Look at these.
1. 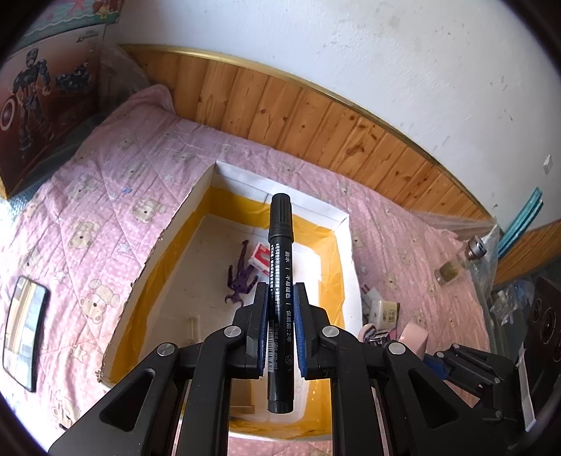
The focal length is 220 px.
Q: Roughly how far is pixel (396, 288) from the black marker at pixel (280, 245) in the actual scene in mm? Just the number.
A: 435
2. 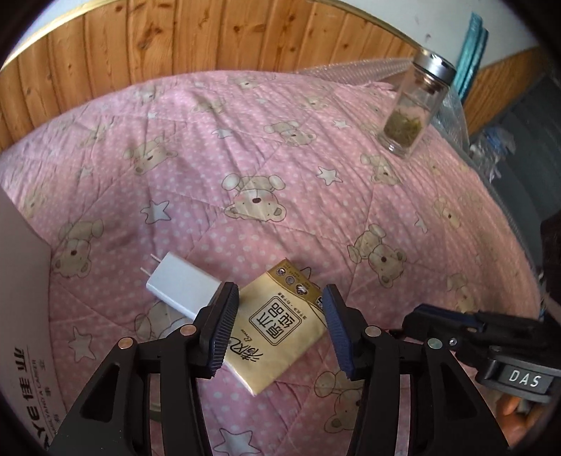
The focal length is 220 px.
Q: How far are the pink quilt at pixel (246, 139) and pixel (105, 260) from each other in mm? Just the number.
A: 195
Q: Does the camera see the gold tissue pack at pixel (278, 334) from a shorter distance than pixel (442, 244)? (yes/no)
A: yes
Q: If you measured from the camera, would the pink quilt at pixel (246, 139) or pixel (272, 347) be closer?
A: pixel (272, 347)
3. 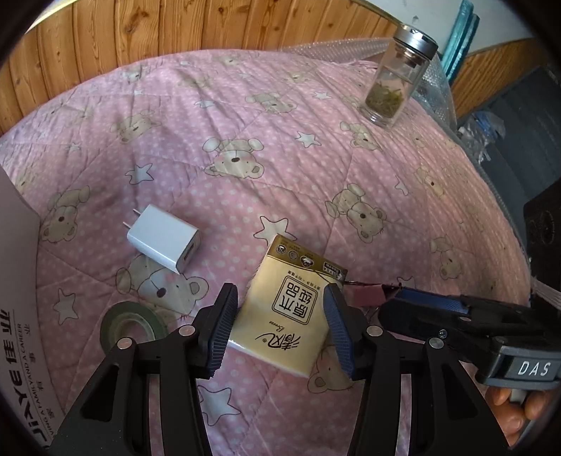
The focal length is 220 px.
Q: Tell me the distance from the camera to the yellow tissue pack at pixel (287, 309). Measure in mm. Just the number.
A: 116
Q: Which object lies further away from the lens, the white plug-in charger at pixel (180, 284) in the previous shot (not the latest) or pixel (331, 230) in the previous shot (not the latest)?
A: pixel (331, 230) in the previous shot (not the latest)
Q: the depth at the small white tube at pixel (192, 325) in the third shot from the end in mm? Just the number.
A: 251
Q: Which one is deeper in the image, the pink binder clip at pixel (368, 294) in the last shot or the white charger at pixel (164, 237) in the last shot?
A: pink binder clip
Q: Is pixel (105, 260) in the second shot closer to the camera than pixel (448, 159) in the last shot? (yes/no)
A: yes
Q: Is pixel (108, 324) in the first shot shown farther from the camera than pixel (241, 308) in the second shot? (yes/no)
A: yes
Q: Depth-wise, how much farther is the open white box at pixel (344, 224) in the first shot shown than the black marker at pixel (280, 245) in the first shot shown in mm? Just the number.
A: 202
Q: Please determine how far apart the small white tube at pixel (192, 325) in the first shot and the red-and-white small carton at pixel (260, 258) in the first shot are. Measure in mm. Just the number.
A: 141
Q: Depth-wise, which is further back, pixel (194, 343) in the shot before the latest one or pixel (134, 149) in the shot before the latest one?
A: pixel (134, 149) in the shot before the latest one
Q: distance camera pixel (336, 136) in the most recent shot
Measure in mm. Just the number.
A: 250
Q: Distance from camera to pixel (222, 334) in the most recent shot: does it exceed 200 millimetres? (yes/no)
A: no
